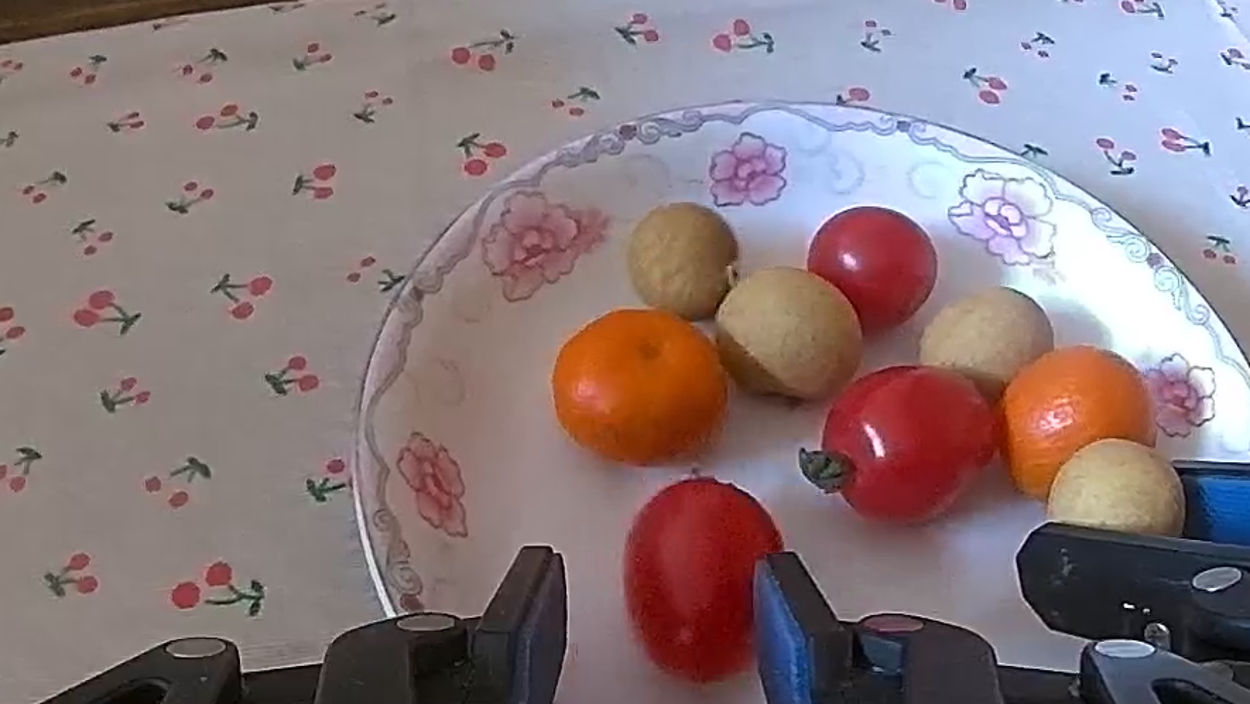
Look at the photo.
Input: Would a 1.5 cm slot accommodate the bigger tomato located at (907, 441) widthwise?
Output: No.
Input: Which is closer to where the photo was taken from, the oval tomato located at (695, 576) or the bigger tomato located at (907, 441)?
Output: Measured from the camera, the closer of the oval tomato located at (695, 576) and the bigger tomato located at (907, 441) is the oval tomato.
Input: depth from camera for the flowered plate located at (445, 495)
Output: The camera sees the flowered plate located at (445, 495) at a depth of 18.7 cm.
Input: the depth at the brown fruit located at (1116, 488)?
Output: The distance from the camera to the brown fruit located at (1116, 488) is 16.7 cm.
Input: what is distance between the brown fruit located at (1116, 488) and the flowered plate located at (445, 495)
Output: Measured in 3D, the distance from the brown fruit located at (1116, 488) to the flowered plate located at (445, 495) is 11.8 cm.
